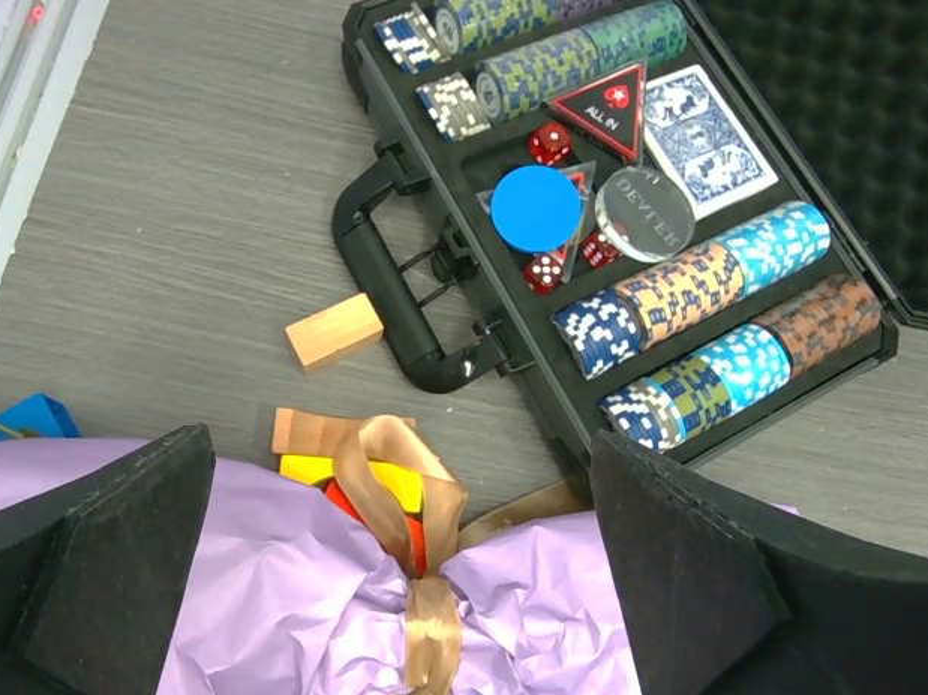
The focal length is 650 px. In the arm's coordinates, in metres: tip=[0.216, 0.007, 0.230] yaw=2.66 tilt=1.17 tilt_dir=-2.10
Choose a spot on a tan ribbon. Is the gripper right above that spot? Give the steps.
Tan ribbon: at (381, 441)
Where the gripper would land: (357, 506)
Offset right in the image: about 0.011 m
Offset up in the image: about 0.034 m
Image right, in the arm's axes = (cos(yaw), sin(yaw)) = (cos(2.66), sin(2.66)) = (-0.886, 0.463)
Image up, in the arm's axes = (-sin(yaw), cos(yaw)) = (-0.463, -0.886)
Move = offset right * image right + offset up * image up = 0.011 * (-0.886, 0.463) + 0.034 * (-0.463, -0.886) = (-0.025, -0.025) m
Target = tip + move = (0.216, 0.007) + (-0.025, -0.025) = (0.191, -0.018) m
Distance to move = sqrt((-0.025)^2 + (-0.025)^2) = 0.035 m
Lined up (within 0.02 m)? 0.035 >= 0.02, so no
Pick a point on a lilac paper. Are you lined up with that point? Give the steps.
Lilac paper: at (290, 640)
Where the gripper would land: (357, 506)
Offset right in the image: about -0.029 m
Offset up in the image: about -0.058 m
Image right, in the arm's axes = (cos(yaw), sin(yaw)) = (cos(2.66), sin(2.66)) = (-0.886, 0.463)
Image up, in the arm's axes = (-sin(yaw), cos(yaw)) = (-0.463, -0.886)
Move = offset right * image right + offset up * image up = -0.029 * (-0.886, 0.463) + (-0.058) * (-0.463, -0.886) = (0.053, 0.038) m
Target = tip + move = (0.216, 0.007) + (0.053, 0.038) = (0.269, 0.045) m
Distance to move = sqrt(0.053^2 + 0.038^2) = 0.065 m
Lined up (within 0.02 m)? 0.065 >= 0.02, so no
